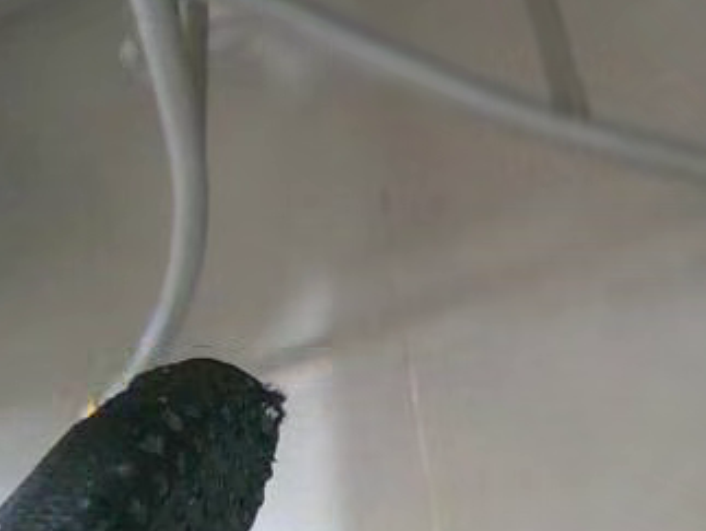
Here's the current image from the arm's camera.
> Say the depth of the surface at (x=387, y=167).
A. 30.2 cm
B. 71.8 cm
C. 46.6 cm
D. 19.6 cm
B.
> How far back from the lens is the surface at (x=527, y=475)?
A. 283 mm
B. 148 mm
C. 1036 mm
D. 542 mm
D.
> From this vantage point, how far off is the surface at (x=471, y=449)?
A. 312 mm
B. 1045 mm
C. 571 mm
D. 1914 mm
C.
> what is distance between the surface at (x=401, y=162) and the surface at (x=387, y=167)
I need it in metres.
0.012 m
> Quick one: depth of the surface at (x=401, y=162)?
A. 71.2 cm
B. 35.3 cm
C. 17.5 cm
A.
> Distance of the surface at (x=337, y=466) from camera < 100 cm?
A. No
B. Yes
B.
